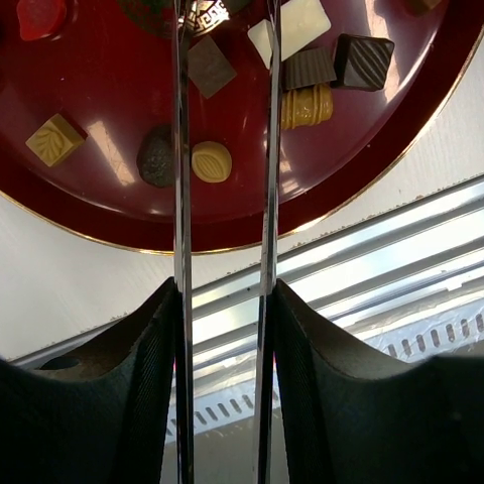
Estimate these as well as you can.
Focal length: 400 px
Prompt: Grasp planning: width of the small dark chocolate located at column 363, row 57?
Response: 0.027m

Prompt: Find the distance between the red plate located at column 103, row 73 and the small dark chocolate located at column 363, row 57.
Response: 0.137m

